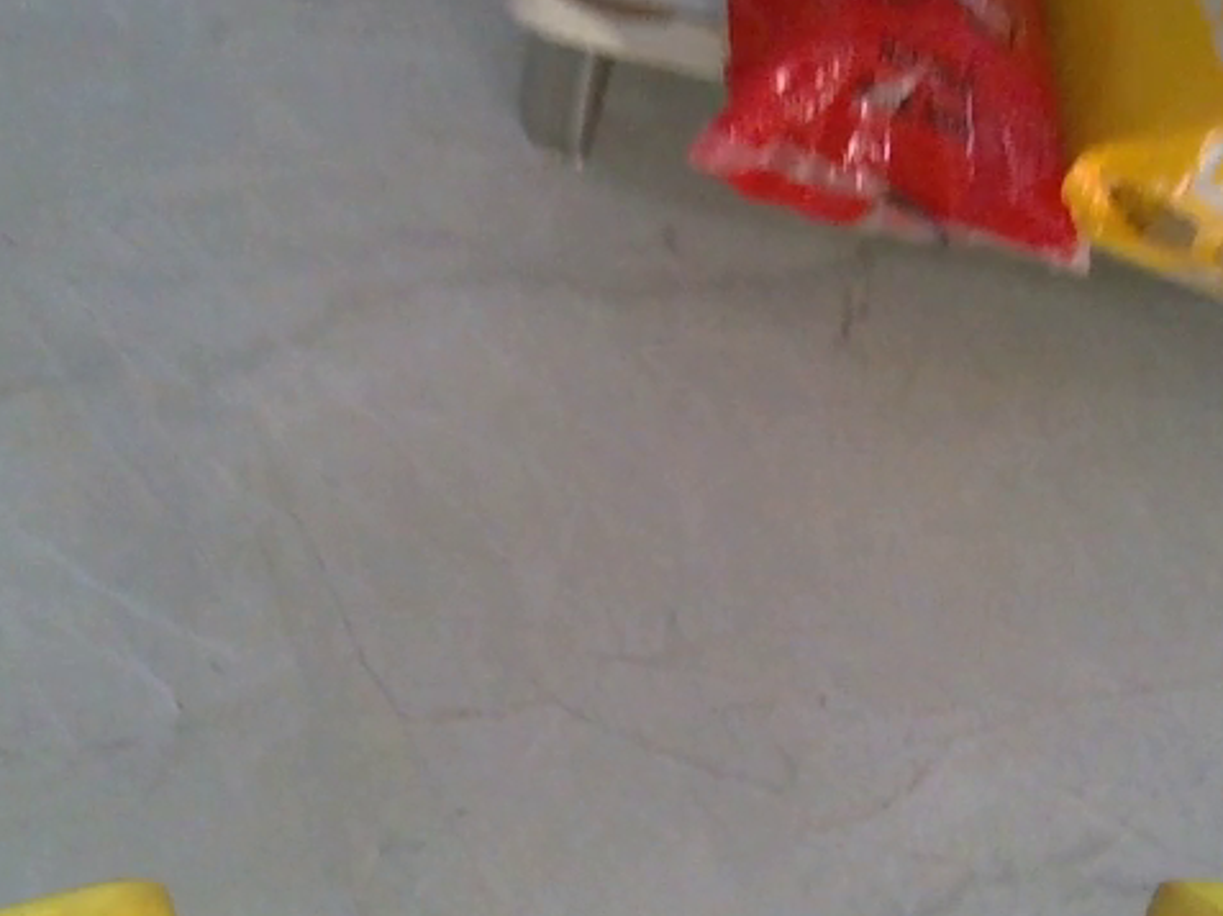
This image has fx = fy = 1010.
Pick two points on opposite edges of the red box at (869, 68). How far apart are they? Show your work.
Real size ≈ 7.3 cm
Edges: (729, 42), (1056, 104)
Size in the image = √((1056 − 729)² + (104 − 42)²) = 333 px
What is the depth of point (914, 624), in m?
0.270
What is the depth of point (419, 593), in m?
0.241
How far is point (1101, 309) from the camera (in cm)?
32.7
